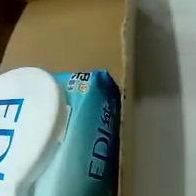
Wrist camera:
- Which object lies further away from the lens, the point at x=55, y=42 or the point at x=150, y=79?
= point at x=55, y=42
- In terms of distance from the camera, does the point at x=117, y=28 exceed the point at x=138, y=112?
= Yep
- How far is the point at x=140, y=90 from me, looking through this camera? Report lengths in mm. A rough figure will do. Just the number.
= 147
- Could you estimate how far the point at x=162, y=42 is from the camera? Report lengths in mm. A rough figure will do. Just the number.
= 163
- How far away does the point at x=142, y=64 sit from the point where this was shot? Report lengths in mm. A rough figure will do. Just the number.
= 157
